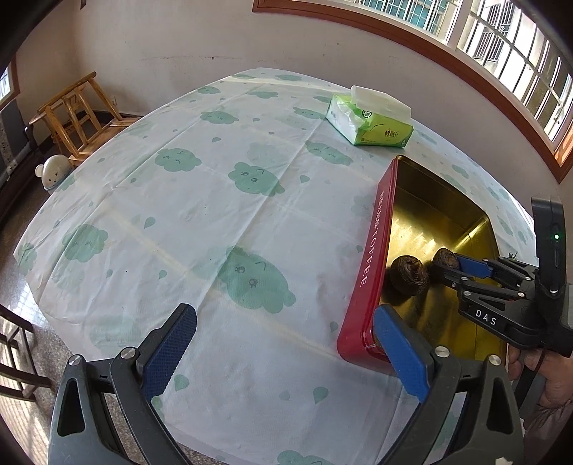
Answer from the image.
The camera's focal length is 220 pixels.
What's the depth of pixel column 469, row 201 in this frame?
~22.0 cm
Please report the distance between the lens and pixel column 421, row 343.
~7.0 cm
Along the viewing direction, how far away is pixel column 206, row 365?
~13.2 cm
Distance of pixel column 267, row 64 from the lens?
~69.1 cm
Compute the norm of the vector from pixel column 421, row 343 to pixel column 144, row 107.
~176.8 cm
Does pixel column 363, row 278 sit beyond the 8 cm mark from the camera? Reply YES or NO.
YES
